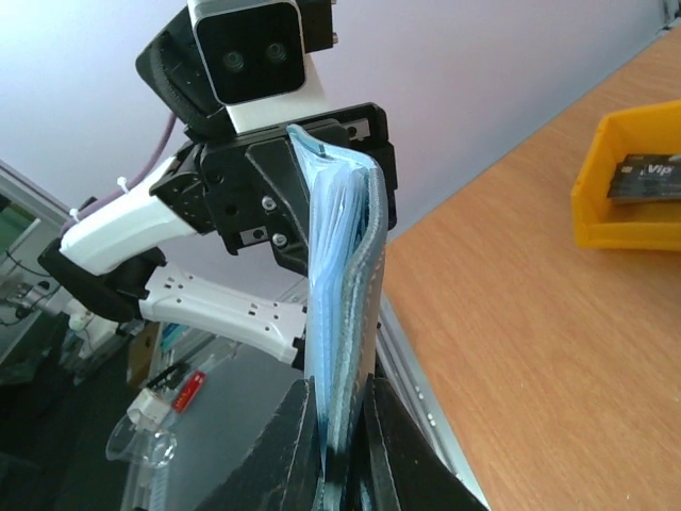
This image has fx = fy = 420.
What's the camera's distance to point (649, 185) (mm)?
Its depth is about 490 millimetres.

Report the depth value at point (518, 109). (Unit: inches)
Its depth is about 30.1 inches.

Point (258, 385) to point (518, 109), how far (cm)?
That's roughly 69.3 centimetres.

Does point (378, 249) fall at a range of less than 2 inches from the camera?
No.

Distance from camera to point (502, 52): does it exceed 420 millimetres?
Yes.

